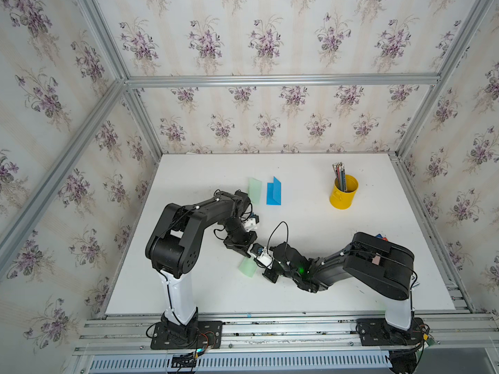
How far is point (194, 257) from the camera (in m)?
0.53
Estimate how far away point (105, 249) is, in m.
0.87
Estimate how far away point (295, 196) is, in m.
1.08
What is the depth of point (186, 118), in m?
1.12
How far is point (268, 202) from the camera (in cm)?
105.8
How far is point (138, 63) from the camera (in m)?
0.94
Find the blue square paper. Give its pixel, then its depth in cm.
(273, 193), 103.2 cm
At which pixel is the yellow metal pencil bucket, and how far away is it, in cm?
(338, 199), 97.0 cm
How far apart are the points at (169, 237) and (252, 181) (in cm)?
60.6
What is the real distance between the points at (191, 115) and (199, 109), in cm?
5.1
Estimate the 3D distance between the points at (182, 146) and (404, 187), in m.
1.05
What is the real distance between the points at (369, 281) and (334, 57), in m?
0.79
